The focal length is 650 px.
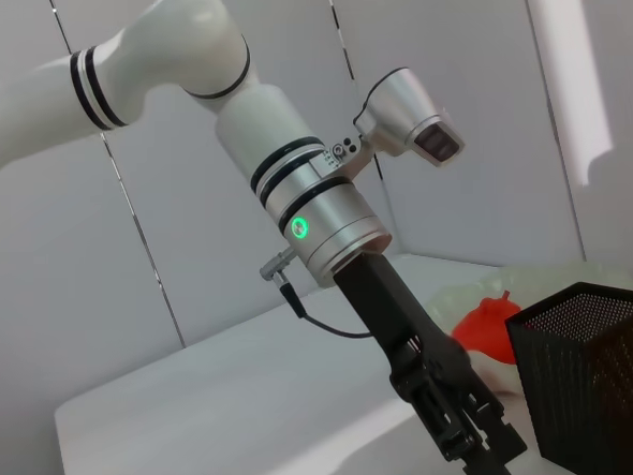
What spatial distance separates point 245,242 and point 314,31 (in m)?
0.354

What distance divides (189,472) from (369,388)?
0.193 meters

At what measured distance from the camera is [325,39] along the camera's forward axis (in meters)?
1.051

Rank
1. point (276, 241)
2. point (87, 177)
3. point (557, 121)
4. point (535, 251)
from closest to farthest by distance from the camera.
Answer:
point (557, 121)
point (535, 251)
point (87, 177)
point (276, 241)

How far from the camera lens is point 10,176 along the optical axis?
0.897 meters

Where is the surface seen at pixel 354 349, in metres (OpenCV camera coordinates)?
(0.046, 0.134, 0.777)

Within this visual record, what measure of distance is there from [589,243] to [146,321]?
62.6 centimetres

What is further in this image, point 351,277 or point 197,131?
point 197,131

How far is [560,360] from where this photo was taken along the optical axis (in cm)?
41.4

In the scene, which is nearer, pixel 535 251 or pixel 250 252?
pixel 535 251

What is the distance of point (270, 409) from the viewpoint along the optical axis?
27.07 inches

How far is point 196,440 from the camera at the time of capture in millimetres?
669

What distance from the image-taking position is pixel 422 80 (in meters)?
0.915

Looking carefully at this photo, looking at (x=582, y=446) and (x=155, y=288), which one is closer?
(x=582, y=446)

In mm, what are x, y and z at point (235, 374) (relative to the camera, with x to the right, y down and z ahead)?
(-102, 173, 816)

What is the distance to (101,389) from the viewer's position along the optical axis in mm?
917

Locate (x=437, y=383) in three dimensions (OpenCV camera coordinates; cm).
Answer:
(7.0, 8.5, 37.7)

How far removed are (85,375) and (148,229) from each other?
0.231m

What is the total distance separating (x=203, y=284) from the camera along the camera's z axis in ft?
3.320

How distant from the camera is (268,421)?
2.169 feet

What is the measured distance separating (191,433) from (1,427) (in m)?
0.381

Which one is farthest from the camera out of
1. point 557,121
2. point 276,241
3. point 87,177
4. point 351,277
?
point 276,241

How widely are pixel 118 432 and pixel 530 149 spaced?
0.585 m
